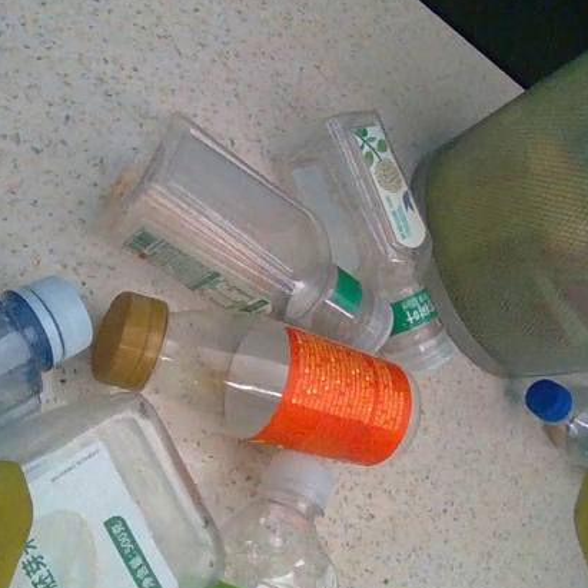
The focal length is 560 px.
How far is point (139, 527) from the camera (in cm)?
19.1
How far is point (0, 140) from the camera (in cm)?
24.9
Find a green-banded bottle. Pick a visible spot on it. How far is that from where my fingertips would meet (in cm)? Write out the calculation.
Where the fingertips would meet: at (300, 492), depth ≈ 9.3 cm
Green-banded bottle: at (386, 253), depth ≈ 32.1 cm
Ahead = object depth − fingertip depth = 32.1 − 9.3 = 22.8 cm
Right of the fingertips ≈ 5.3 cm
Down from the fingertips ≈ -5.4 cm
Straight-line distance = √(ahead² + right² + down²) = √(22.8² + 5.3² + (-5.4)²) = 24.0 cm
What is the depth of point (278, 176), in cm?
35.5
